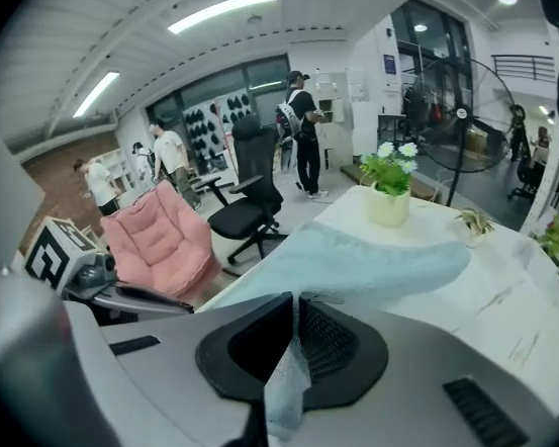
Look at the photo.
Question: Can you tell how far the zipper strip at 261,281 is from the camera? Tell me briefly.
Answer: This photo doesn't show any zipper strip.

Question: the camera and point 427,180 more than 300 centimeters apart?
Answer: no

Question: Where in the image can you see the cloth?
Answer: 368,262

